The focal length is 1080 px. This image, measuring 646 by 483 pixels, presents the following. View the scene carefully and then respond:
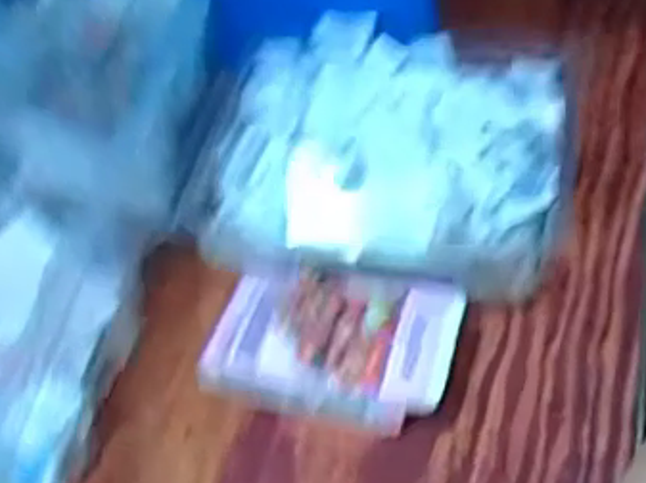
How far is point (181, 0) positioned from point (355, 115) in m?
0.142

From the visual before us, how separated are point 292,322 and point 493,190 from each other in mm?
126

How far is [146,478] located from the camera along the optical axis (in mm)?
581

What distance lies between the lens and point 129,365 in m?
0.588

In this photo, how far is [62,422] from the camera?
0.522 m

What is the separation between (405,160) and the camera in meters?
0.600

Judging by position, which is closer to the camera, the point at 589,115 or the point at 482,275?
the point at 482,275

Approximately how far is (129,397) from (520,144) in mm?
255

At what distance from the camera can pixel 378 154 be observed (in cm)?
60.4

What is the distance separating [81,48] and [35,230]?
12.8 centimetres

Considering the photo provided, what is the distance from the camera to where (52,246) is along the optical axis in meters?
0.536

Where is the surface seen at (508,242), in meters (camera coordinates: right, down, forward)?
(0.098, 0.000, 0.562)

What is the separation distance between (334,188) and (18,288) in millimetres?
172

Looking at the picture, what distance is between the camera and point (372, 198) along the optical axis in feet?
1.952

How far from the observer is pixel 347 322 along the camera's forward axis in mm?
556

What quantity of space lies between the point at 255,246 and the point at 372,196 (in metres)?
0.070

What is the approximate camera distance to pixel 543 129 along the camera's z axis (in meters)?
0.613

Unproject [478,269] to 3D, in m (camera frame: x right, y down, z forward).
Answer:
(0.081, 0.014, 0.559)

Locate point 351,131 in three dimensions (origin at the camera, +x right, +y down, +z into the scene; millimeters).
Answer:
(17, -62, 616)
